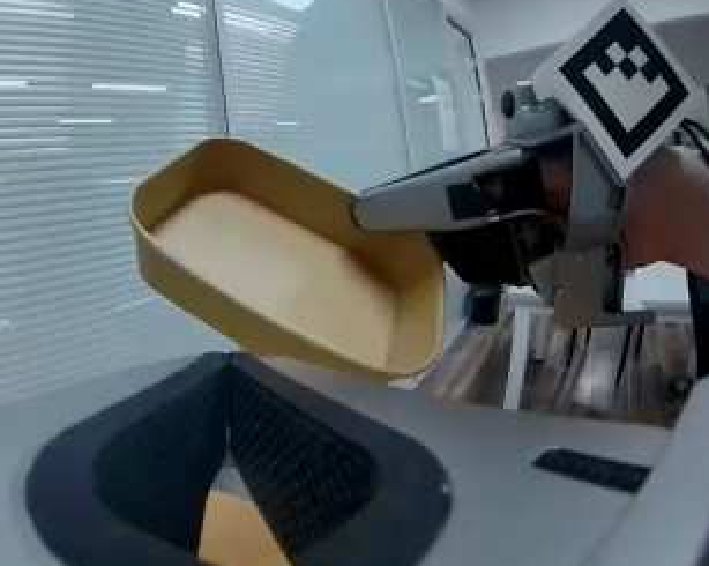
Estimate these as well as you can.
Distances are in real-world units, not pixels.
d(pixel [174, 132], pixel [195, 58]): 0.21 m
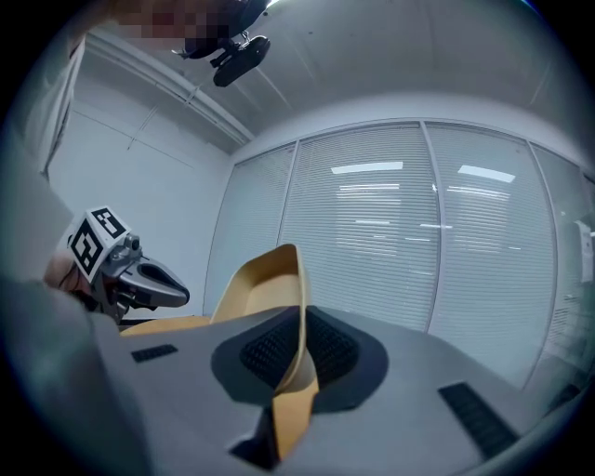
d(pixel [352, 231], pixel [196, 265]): 1.67 m
